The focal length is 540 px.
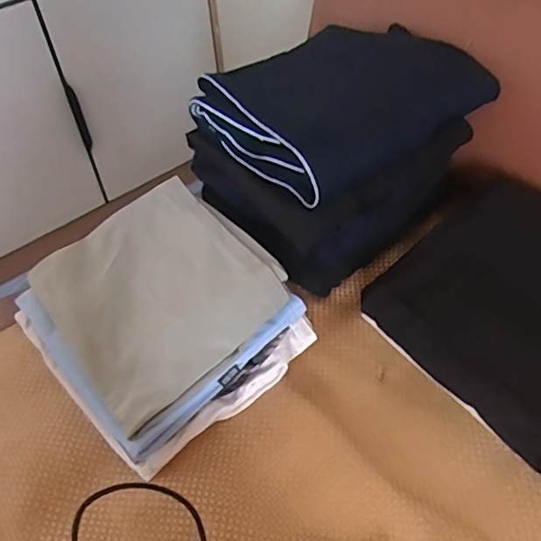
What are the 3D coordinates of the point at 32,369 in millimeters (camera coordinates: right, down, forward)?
(-268, 112, 604)

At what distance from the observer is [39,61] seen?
1151 millimetres

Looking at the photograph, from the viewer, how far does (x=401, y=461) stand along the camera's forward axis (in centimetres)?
51.5

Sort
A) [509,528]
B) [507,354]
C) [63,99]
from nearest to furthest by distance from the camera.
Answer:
1. [509,528]
2. [507,354]
3. [63,99]

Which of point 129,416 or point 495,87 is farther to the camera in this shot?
point 495,87

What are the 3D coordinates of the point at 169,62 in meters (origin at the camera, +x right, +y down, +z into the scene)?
(-0.252, -0.519, 1.338)

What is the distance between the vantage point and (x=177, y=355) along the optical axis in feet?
1.699

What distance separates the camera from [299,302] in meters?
0.557

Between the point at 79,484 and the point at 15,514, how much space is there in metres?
0.060

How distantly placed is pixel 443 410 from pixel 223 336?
0.773ft

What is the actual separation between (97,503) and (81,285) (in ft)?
0.755

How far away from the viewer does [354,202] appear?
56.4 cm

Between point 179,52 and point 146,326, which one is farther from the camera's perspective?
point 179,52

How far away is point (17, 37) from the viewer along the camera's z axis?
107.4 cm

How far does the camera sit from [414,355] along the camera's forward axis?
20.87 inches

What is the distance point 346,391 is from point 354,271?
0.506ft

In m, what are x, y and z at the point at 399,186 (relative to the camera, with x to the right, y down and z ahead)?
(0.146, -0.096, 0.606)

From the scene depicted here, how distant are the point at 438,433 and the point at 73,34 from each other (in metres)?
1.085

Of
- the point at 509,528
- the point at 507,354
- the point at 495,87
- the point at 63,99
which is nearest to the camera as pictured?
the point at 509,528

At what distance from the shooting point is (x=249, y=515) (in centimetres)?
49.3

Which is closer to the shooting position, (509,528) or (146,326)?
(509,528)

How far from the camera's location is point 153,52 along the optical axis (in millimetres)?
1294

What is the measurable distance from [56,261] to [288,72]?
357 mm
